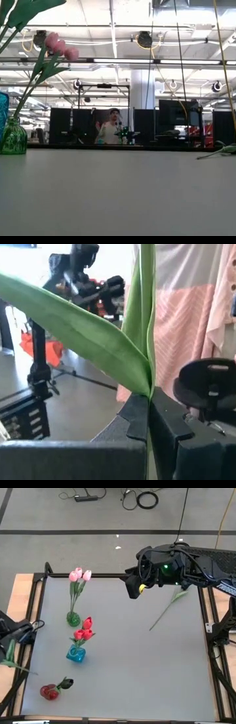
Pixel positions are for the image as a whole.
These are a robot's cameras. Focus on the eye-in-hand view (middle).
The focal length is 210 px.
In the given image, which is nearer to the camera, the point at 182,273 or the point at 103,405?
the point at 182,273

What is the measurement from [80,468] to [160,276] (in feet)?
6.665

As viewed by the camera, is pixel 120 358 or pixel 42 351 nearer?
pixel 120 358

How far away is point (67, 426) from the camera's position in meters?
2.133

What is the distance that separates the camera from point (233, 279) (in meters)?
1.534

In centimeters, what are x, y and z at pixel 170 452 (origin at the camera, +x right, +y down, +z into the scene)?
(1.7, 2.9, 6.7)

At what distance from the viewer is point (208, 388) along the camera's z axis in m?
1.304

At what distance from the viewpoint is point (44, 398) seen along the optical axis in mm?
971

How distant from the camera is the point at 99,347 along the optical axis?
0.100 meters

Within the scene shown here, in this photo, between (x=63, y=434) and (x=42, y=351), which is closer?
(x=42, y=351)

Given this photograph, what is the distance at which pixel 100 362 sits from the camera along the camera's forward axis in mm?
102

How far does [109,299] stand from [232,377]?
0.919 m

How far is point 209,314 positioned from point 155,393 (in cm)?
181.8

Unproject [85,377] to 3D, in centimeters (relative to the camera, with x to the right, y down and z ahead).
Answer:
(-48.7, 22.9, 318.1)

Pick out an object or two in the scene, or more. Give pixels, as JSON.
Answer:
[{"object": "held flower", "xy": [142, 322]}]

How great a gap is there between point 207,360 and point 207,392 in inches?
9.65

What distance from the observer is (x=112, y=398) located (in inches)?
102.59

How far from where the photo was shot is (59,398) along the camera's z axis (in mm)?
2646
